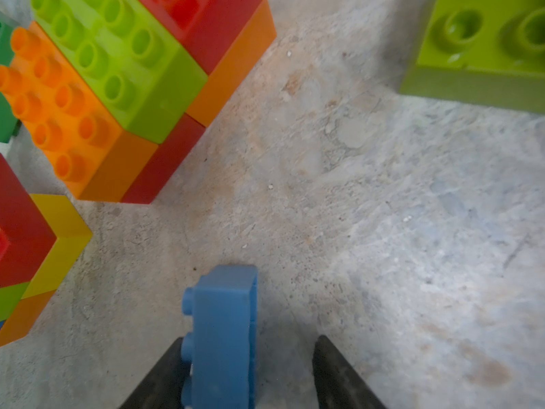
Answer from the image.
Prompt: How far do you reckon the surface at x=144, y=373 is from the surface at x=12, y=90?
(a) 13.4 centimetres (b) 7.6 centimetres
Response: a

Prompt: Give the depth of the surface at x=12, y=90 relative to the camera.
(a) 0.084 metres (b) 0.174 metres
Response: a

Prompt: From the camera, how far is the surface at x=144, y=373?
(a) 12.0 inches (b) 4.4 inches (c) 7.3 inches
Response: b

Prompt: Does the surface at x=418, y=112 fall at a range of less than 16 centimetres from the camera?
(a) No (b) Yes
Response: b

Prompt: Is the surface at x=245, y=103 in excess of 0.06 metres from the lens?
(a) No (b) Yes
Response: b

